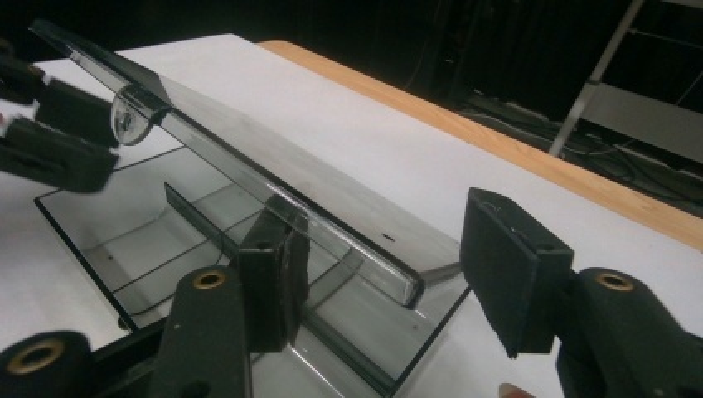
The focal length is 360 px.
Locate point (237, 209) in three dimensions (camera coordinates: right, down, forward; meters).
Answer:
(-0.077, 0.008, 0.246)

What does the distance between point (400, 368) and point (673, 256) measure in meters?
0.237

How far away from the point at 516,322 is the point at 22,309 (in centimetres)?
22.2

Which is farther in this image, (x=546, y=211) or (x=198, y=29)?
(x=198, y=29)

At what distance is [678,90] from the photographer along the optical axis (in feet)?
4.538

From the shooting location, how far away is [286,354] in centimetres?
17.4

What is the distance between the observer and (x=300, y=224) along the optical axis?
8.0 centimetres

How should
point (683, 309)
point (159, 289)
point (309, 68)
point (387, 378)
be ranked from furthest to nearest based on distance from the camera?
1. point (309, 68)
2. point (683, 309)
3. point (159, 289)
4. point (387, 378)

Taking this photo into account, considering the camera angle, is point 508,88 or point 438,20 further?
point 508,88

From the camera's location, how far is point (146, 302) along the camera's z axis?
0.184 meters

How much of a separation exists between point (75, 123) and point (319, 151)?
0.176 meters

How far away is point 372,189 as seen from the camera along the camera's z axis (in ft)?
0.927

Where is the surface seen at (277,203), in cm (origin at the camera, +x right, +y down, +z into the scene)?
(-1.7, 0.1, 8.3)

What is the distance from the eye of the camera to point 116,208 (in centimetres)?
23.5

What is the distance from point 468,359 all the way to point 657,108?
61.24 inches

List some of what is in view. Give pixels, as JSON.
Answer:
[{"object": "raised lid", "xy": [249, 166]}]

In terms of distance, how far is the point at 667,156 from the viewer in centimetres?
165.5

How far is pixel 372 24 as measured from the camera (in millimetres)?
1509
